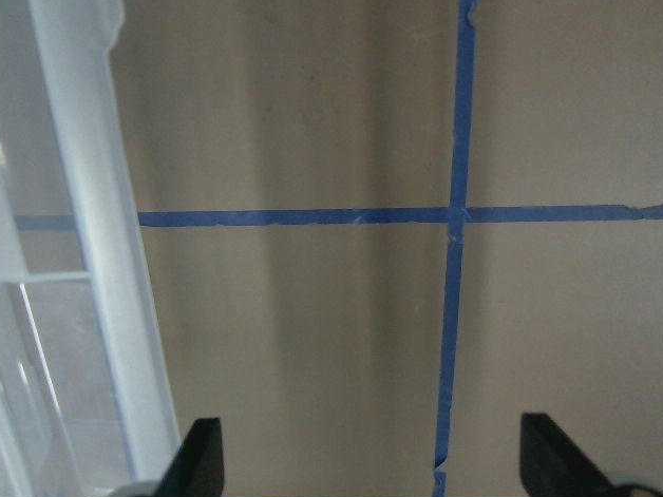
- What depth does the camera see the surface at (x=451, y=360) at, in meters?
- 0.343 meters
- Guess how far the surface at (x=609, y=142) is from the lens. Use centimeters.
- 28.9 centimeters
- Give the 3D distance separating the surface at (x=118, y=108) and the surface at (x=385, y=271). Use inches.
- 7.6 inches
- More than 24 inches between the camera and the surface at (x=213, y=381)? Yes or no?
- no
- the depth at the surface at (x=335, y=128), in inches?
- 11.4 inches
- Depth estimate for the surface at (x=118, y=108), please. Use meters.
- 0.290 meters
